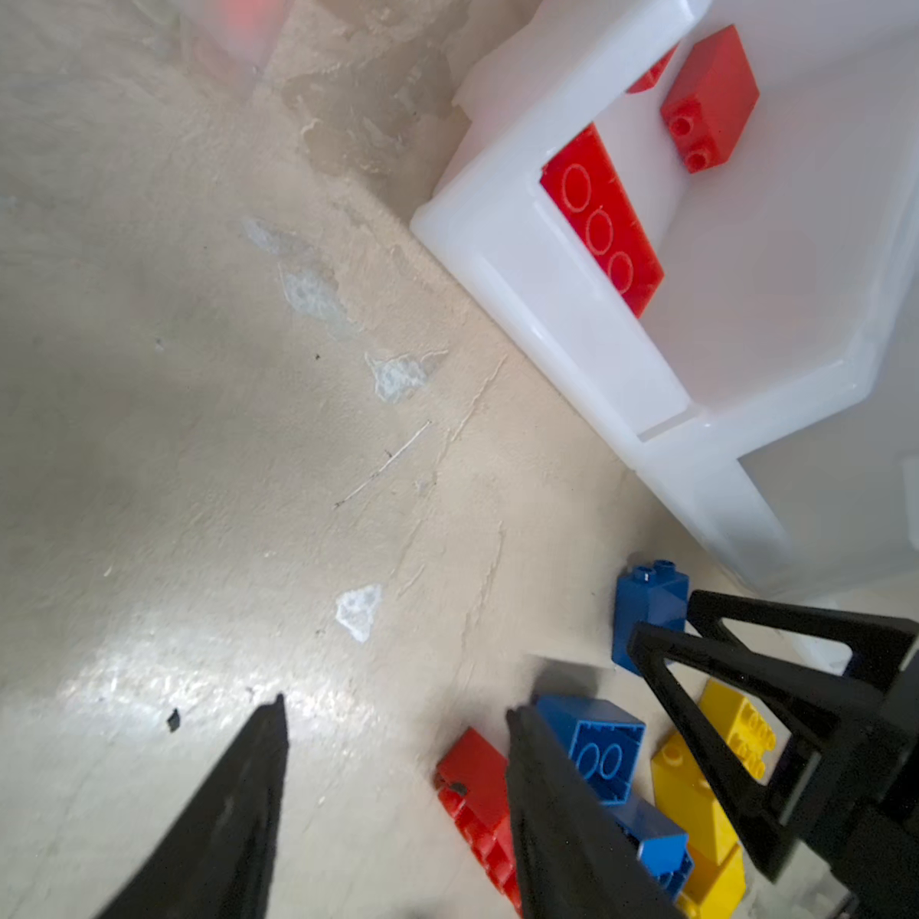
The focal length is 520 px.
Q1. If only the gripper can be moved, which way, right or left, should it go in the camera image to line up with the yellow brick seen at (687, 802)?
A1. Right

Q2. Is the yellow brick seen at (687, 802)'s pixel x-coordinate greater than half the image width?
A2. Yes

